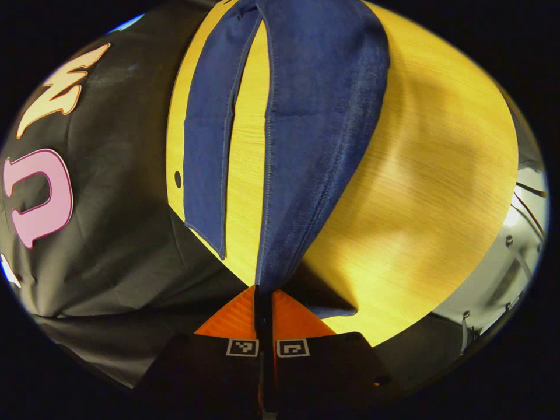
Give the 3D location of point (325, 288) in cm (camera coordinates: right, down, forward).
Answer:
(6.2, 11.8, 22.4)

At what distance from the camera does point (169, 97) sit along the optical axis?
0.428 metres

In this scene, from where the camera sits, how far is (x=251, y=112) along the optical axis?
0.769ft

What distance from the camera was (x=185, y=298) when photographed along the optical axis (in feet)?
1.961

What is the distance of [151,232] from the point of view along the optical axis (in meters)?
0.575

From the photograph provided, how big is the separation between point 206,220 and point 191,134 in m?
0.235

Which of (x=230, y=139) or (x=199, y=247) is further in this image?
(x=199, y=247)

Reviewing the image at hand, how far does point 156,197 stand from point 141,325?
0.557m

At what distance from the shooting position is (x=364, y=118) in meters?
0.130

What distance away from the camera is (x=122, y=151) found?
383mm

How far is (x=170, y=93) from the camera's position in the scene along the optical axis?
41.9 centimetres

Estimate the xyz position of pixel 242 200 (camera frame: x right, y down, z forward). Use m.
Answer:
(-0.060, -0.017, 0.297)

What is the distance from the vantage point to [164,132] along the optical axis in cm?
49.0

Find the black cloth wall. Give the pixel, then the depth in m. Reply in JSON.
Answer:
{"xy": [116, 233], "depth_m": 0.444}

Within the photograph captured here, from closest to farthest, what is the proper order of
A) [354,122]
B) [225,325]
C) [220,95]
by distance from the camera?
1. [225,325]
2. [354,122]
3. [220,95]

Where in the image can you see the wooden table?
[431,175]

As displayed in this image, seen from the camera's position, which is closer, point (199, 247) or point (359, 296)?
point (359, 296)

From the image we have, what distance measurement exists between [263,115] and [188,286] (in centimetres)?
77.3

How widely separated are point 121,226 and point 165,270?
0.302 metres
